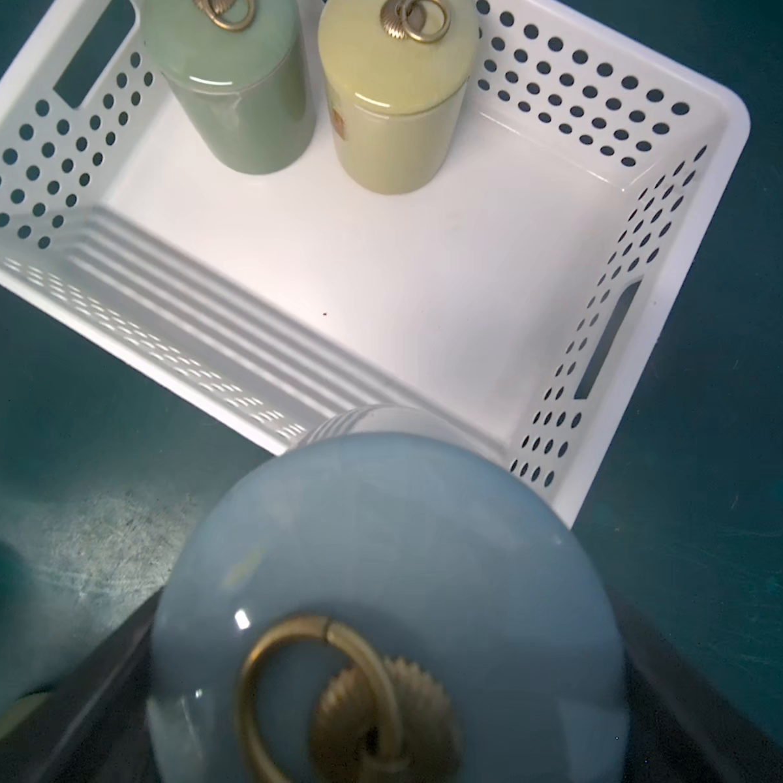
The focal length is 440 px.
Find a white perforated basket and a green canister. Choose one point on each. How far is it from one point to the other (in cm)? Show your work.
White perforated basket: at (299, 297), depth ≈ 29.1 cm
Green canister: at (226, 47), depth ≈ 21.3 cm
Difference across the image ≈ 10.3 cm
Depth difference = 29.1 − 21.3 = 7.8 cm
Total distance = √(difference across the image² + depth difference²) = √(10.3² + 7.8²) = 12.9 cm
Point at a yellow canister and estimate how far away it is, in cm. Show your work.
Location: (395, 47)
Edge pixels: (327, 96), (463, 96)
Size in the image = 463 − 327 = 136 px
True size ≈ 6.8 cm
Depth = focal length × true size / size in the image = 440 × 6.8 / 136 = 22.0 cm
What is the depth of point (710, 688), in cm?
6.6
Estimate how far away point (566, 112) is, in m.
0.268
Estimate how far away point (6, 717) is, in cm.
24.5
